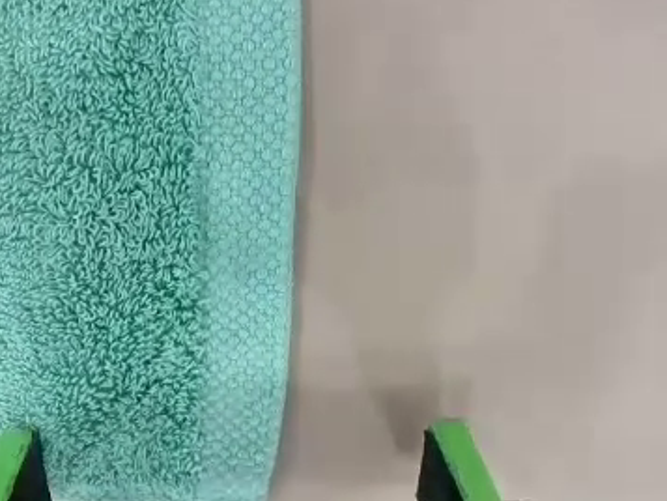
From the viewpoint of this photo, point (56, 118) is 11.9 cm away.
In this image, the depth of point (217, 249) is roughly 13.2 cm.
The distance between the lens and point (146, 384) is 13.8 cm.
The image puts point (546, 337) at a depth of 14.9 cm.
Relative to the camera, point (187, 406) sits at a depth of 14.1 cm.
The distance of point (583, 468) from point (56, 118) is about 15.0 cm.
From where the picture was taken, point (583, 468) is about 16.3 cm away.
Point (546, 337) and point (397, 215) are 4.7 cm apart.
